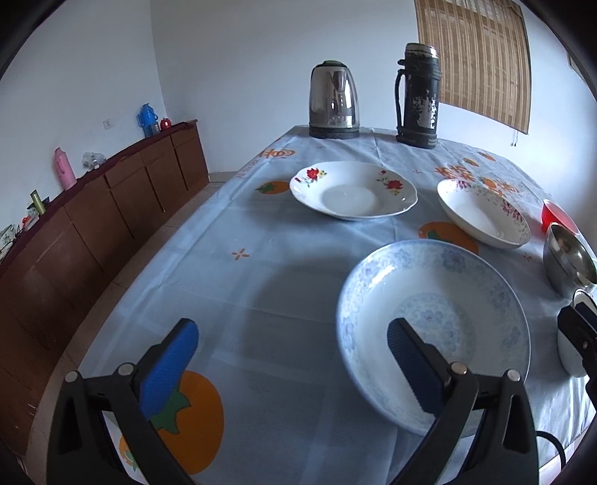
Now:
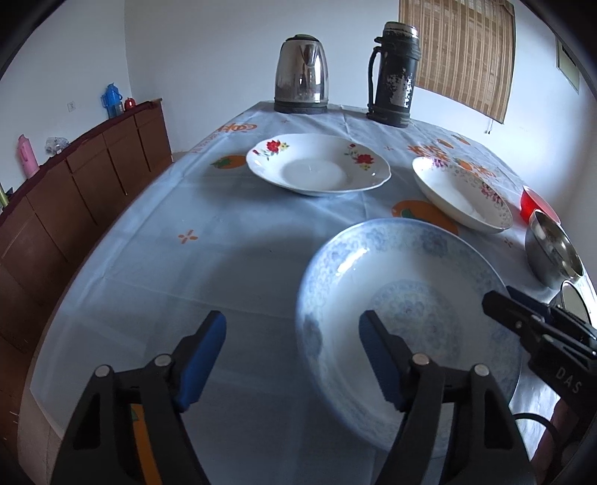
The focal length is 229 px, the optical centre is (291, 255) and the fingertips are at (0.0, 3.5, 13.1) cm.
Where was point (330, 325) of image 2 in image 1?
[363, 327]
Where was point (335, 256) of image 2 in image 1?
[368, 272]
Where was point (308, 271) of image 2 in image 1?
[346, 283]
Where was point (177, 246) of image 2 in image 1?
[231, 261]
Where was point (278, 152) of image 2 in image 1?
[317, 180]
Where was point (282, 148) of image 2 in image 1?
[321, 176]
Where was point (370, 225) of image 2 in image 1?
[398, 246]
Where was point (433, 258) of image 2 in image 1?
[452, 273]
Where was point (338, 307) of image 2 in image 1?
[370, 313]
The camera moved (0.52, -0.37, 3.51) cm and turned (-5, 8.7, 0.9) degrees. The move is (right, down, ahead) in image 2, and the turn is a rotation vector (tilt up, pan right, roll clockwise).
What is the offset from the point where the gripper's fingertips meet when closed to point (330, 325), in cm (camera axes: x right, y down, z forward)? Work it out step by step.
In image 1: (363, 327)
Lens distortion: too large to triangulate
Depth ≈ 13.8 cm
Right of the camera ≈ 2.5 cm
Down from the camera ≈ 4.4 cm
From the fingertips = (right, down, depth) - fingertips = (2.5, 4.4, 13.8) - (0.0, 3.5, 13.1) = (2.5, 0.9, 0.7) cm
Would the fingertips close on that exact spot? maybe
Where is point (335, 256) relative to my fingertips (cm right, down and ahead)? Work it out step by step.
In image 1: (368, 272)
Lens distortion: small
With the camera's turn undone = (368, 272) rotated by (5, -8.7, -0.9) degrees = (331, 251)
Parallax in y = 251 - 256 = -5 px, too small to triangulate
Depth ≈ 15.8 cm
Right of the camera = (x - centre x) · depth / focal length = (335 - 291) · 15.8 / 229 = 3.0 cm
Down from the camera = (y - centre y) · depth / focal length = (256 - 255) · 15.8 / 229 = 0.1 cm
From the fingertips = (right, down, depth) - fingertips = (3.0, 0.1, 15.8) - (0.0, 3.5, 13.1) = (3.0, -3.4, 2.7) cm
Would the fingertips close on that exact spot? no
